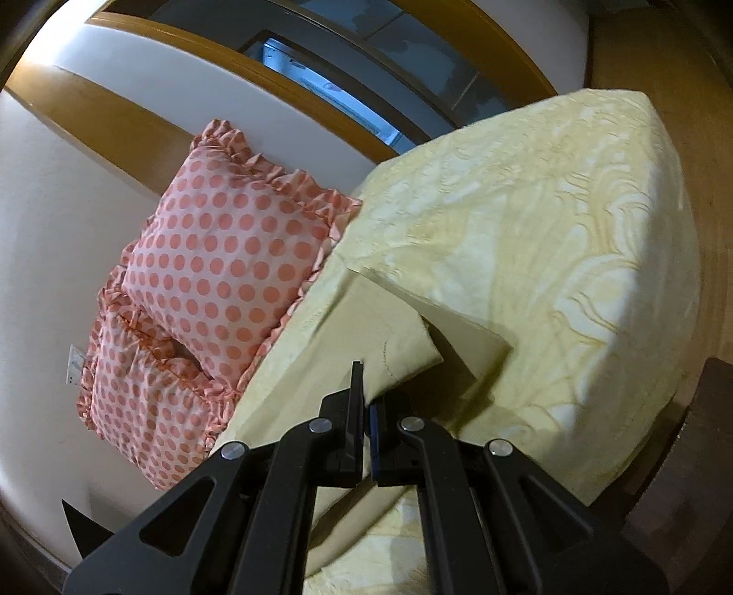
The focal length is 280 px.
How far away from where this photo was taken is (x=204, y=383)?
0.54 meters

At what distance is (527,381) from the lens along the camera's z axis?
84 millimetres

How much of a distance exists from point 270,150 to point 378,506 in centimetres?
68.0

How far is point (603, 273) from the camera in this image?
74mm

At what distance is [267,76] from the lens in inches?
19.93

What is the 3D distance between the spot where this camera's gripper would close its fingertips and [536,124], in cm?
19.8

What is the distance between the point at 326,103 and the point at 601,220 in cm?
69.9

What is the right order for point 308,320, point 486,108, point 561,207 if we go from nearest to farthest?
1. point 561,207
2. point 308,320
3. point 486,108

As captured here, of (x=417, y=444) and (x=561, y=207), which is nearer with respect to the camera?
(x=417, y=444)

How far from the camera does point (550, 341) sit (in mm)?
84

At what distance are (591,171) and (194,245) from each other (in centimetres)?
52.3

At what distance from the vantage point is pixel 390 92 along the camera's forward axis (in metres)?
1.77

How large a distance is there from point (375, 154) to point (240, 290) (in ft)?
1.54

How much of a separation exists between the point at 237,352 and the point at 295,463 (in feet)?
1.48

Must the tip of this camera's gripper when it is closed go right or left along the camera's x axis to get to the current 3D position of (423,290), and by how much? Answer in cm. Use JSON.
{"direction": "right", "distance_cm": 3.2}

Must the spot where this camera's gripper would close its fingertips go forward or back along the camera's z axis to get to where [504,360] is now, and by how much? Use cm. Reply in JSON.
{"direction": "back", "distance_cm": 3.2}

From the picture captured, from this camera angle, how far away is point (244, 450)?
0.07 m

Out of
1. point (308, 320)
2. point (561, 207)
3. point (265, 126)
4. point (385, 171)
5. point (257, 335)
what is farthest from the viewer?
point (265, 126)

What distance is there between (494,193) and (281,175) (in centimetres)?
48.5

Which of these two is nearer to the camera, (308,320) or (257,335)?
(308,320)

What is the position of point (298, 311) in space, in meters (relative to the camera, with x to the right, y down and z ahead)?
(-0.099, 0.017, 0.401)

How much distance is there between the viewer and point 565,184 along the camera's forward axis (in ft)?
0.35

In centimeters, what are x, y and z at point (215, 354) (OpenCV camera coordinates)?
(-27.7, 10.1, 45.6)

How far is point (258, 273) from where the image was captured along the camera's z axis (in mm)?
424

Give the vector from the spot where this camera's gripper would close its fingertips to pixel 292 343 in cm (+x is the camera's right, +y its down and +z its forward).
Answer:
(-9.3, 1.6, 20.4)

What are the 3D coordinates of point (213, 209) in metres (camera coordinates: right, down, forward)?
(-0.267, -0.157, 0.418)

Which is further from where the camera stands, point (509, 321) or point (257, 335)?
point (257, 335)
